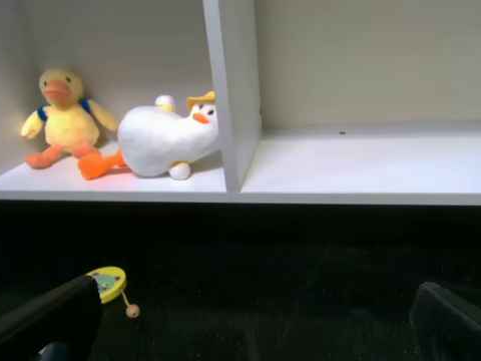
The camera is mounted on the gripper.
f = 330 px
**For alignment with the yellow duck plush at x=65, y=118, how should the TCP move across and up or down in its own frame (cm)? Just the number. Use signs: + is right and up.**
(-25.1, -5.1)

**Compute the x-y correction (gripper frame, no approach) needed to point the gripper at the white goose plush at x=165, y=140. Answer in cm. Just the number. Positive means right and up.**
(-9.7, -4.6)

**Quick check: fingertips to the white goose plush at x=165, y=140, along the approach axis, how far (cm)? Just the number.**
23.9

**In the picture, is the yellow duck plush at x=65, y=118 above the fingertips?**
yes

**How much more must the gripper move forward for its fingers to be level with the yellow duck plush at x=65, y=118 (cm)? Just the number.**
32.8

